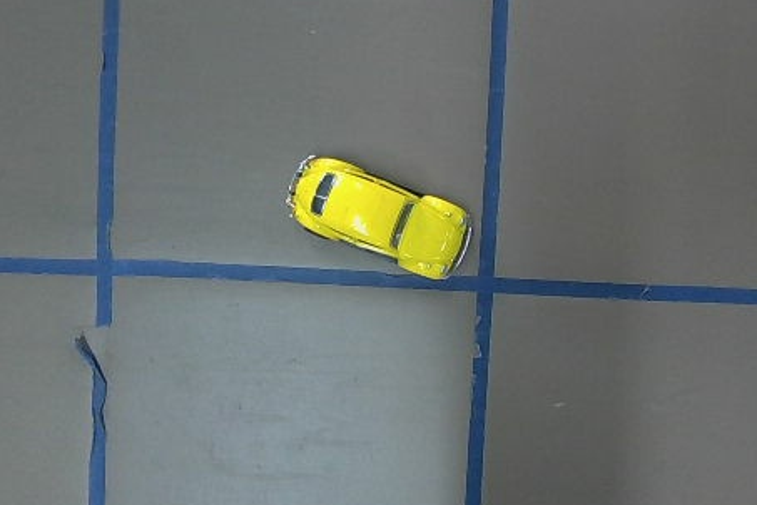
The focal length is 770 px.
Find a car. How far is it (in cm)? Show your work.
Location: (338, 201)
Edge pixels: (293, 182), (465, 250)
Size in the image = sqrt((465 - 293)**2 + (250 - 182)**2) = 185 px
True size ~ 11.4 cm
Depth = focal length * true size / size in the image = 770 * 11.4 / 185 = 47.4 cm
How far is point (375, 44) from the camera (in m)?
0.48
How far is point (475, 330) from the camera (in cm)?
49.2
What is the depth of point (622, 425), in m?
0.49
